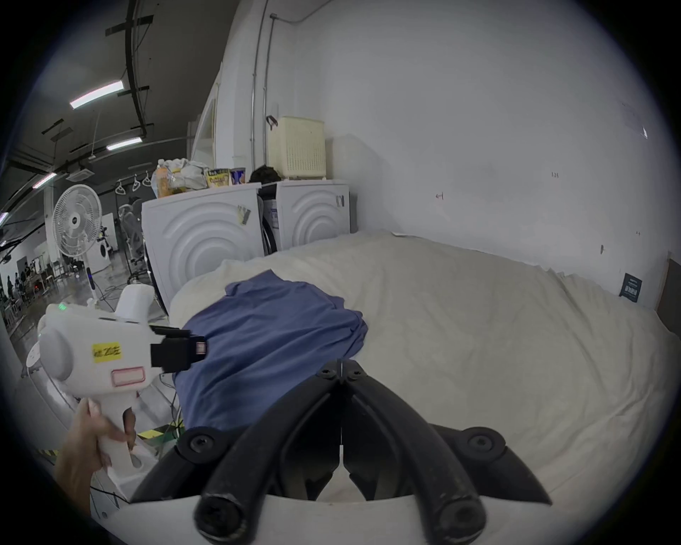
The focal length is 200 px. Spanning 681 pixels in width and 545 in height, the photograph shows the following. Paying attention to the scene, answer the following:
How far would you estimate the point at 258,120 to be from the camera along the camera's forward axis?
1.452 metres

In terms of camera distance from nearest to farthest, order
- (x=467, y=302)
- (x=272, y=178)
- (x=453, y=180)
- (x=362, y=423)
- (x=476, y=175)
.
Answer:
(x=362, y=423), (x=467, y=302), (x=476, y=175), (x=453, y=180), (x=272, y=178)

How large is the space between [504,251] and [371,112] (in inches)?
48.26

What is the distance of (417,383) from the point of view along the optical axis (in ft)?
0.804

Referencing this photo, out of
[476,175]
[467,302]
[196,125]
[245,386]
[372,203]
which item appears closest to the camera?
[245,386]

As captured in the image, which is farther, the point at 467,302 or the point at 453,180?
the point at 453,180

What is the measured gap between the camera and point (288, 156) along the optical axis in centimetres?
117.2

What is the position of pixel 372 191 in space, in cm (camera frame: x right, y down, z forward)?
(22.6, -56.9, 133.5)

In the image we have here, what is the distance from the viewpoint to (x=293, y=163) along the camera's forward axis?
47.68 inches

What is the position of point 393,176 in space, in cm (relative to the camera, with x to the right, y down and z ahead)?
(34.5, -62.0, 117.9)

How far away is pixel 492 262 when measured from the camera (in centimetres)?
68.5

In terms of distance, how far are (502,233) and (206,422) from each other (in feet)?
4.097

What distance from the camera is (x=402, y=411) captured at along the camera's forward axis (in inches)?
2.38

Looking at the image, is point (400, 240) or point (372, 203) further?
point (372, 203)

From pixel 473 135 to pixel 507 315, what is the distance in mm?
951

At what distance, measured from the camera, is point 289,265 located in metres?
0.702

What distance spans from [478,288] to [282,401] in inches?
23.19

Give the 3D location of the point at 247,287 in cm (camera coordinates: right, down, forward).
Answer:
(-25.9, 4.1, 52.1)

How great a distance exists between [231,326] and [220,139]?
2.340 meters

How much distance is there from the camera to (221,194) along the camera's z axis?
0.752 metres

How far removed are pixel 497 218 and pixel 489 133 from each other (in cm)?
44.7

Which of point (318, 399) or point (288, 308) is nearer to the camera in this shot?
point (318, 399)

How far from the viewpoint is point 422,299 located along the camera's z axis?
0.454 meters
